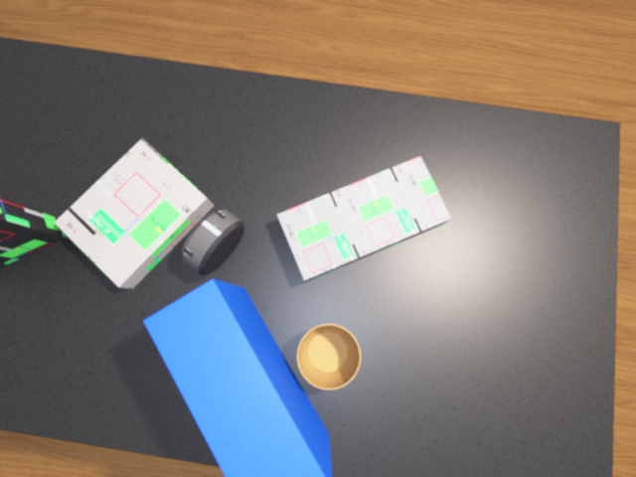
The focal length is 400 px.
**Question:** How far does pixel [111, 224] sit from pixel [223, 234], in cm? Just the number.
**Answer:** 16.2

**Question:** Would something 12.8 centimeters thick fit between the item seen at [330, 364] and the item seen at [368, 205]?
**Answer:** No

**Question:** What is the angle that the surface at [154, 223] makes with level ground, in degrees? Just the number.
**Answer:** 0

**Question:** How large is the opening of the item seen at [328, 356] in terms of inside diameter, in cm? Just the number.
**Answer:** 7.3

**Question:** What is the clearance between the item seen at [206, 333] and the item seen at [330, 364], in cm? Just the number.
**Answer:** 1.5

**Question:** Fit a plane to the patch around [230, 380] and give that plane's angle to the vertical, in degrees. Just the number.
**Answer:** 90

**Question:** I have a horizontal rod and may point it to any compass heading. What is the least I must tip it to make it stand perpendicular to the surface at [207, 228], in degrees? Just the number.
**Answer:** 77

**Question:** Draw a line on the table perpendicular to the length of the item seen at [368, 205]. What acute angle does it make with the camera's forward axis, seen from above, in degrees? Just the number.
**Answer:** 23

